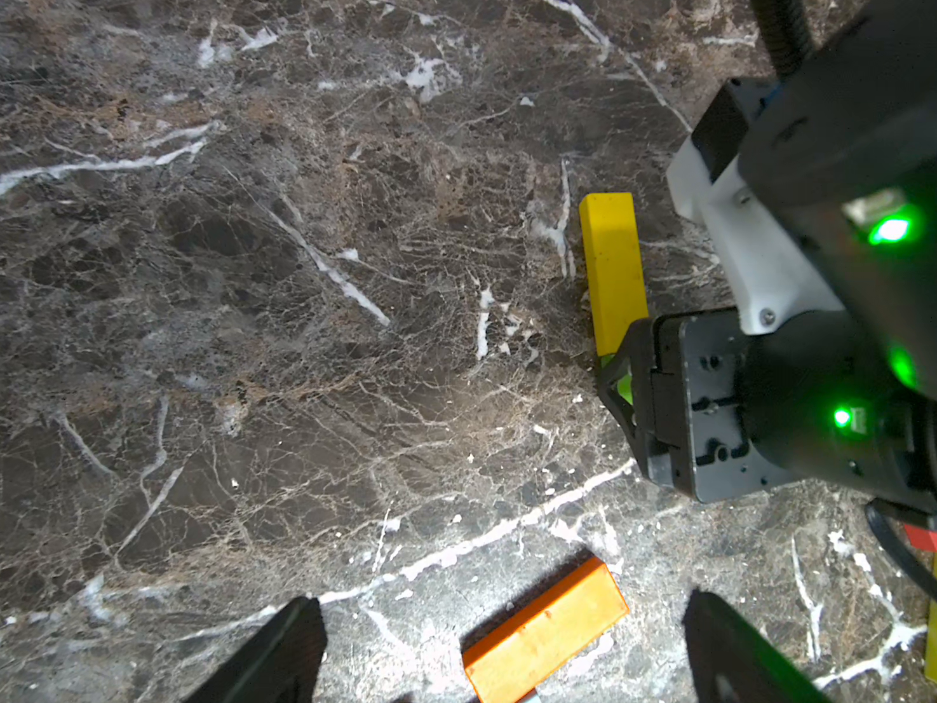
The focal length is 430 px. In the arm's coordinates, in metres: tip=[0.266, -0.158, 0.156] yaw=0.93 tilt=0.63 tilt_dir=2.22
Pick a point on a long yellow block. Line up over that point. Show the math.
Long yellow block: at (607, 210)
Going straight down, the gripper lands at: (445, 507)
Gap right in the image: about 0.093 m
Gap up in the image: about 0.160 m
Image right, in the arm's axes = (cos(yaw), sin(yaw)) = (cos(0.93), sin(0.93)) = (0.598, 0.802)
Image up, in the arm's axes = (-sin(yaw), cos(yaw)) = (-0.802, 0.598)
Move = gap right * image right + gap up * image up = 0.093 * (0.598, 0.802) + 0.160 * (-0.802, 0.598) = (-0.073, 0.170) m
Target = tip + move = (0.266, -0.158) + (-0.073, 0.170) = (0.193, 0.012) m
Length of the move = sqrt((-0.073)^2 + 0.170^2) = 0.185 m
Lined up before the move (within 0.02 m)? 0.185 >= 0.02, so no
